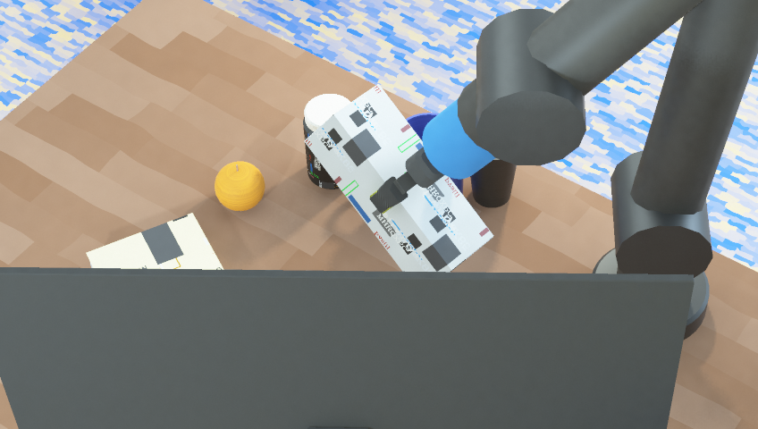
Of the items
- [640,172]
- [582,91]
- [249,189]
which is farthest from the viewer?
[249,189]

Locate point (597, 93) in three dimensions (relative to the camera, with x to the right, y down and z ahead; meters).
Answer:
(0.455, -0.252, 3.412)

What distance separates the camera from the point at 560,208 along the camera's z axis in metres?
2.019

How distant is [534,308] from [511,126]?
0.263 m

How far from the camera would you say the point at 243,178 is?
1992 mm

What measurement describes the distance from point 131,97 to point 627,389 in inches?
38.11

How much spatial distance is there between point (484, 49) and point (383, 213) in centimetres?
24.8

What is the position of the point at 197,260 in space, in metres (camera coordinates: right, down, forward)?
(-0.214, 0.055, 1.942)

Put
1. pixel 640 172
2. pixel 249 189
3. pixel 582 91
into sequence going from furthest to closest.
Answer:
pixel 249 189 > pixel 640 172 > pixel 582 91

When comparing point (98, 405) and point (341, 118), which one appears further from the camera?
point (341, 118)

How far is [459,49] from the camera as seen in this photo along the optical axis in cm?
350.9

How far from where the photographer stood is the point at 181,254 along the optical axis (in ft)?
6.393

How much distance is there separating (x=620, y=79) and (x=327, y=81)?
4.558 ft

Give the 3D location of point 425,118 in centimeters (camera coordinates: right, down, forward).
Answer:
(5.6, -11.7, 198.7)

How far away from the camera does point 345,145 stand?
175.1cm

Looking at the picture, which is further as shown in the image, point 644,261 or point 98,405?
point 644,261

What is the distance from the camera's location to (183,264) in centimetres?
193.8

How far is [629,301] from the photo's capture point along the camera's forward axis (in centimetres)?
133.2

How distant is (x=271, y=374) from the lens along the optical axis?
1.429 meters

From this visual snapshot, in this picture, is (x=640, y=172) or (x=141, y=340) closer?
(x=141, y=340)

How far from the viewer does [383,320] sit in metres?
1.364

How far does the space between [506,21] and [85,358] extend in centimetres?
51.8

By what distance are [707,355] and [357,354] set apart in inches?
24.09
